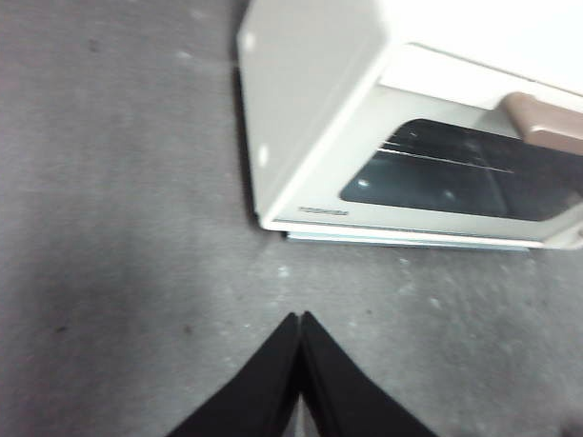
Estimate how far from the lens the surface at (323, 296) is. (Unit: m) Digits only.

0.349

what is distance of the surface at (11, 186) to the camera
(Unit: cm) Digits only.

29.8

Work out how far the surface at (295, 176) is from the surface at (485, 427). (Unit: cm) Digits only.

25.7

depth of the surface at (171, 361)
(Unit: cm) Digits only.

27.9

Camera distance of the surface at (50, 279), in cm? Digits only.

27.7

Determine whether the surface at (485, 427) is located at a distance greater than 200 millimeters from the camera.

yep

